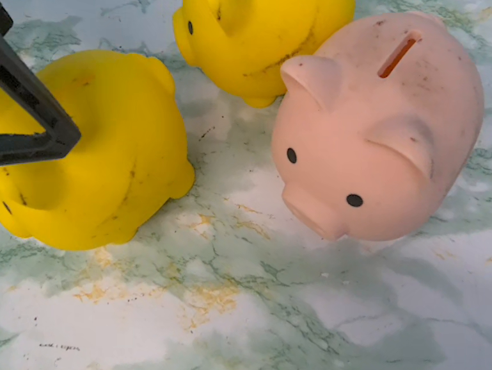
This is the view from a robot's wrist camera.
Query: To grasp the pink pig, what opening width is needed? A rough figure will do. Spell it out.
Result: ten centimetres
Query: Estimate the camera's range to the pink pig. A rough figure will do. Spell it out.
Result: nineteen centimetres
